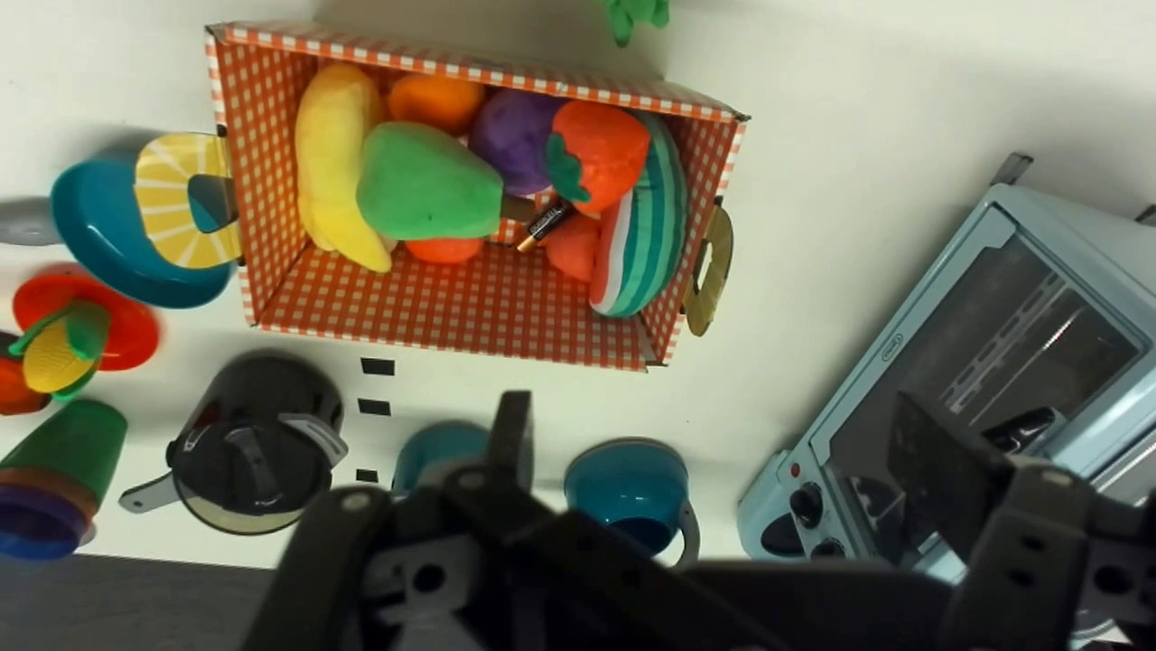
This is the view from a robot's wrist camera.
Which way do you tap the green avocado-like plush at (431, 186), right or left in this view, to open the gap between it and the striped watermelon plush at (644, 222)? Left
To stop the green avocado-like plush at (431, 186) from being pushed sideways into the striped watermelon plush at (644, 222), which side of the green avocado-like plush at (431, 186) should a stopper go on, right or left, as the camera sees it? Right
